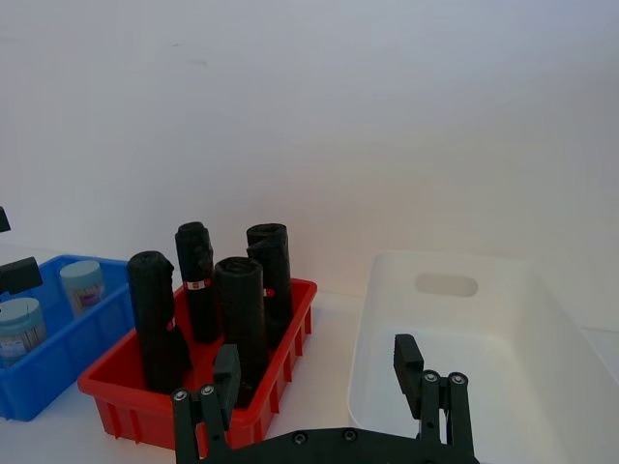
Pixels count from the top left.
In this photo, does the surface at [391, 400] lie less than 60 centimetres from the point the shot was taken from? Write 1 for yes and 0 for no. 1
